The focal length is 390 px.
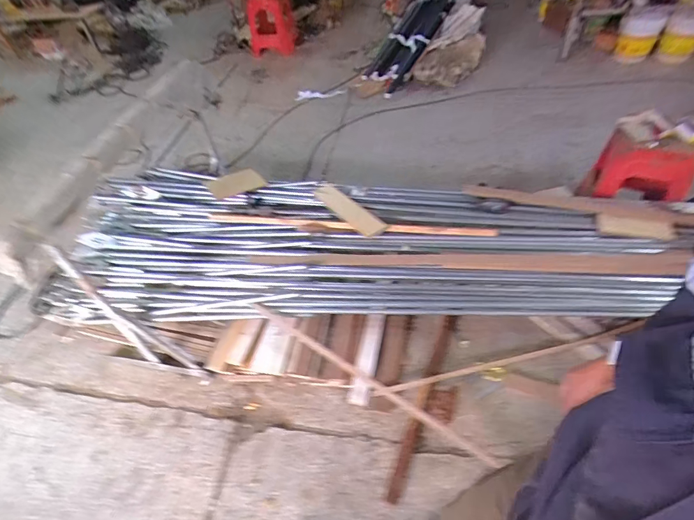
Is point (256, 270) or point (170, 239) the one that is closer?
point (256, 270)

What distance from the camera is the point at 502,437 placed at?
140.4 centimetres

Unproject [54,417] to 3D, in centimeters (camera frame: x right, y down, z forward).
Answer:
(-121.2, 65.2, 162.1)

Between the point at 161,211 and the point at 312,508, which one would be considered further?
the point at 161,211

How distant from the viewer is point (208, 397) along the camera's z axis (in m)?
1.63

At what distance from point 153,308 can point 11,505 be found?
0.84 m

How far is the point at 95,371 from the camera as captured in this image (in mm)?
1744

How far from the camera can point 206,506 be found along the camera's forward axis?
1346mm

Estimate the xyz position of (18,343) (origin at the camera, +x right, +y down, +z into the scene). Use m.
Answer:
(-1.571, 0.401, 1.871)

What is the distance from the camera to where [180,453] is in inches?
57.71

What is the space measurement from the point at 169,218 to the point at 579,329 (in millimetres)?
1900

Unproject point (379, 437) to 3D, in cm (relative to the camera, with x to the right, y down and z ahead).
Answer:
(12.2, 65.8, 144.9)

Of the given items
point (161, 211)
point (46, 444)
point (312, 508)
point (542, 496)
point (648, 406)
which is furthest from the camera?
point (161, 211)

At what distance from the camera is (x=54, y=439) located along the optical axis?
5.108 ft

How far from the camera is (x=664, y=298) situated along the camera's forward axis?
4.436 feet

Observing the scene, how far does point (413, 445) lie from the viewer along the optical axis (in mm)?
1408

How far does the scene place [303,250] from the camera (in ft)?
5.39

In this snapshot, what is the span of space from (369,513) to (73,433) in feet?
3.99

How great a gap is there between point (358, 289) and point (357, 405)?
0.45 m

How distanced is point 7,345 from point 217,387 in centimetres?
111.3

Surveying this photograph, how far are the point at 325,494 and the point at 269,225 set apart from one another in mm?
1068

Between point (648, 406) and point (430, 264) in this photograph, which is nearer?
point (648, 406)

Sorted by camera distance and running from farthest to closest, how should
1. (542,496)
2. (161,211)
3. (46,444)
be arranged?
(161,211) > (46,444) > (542,496)
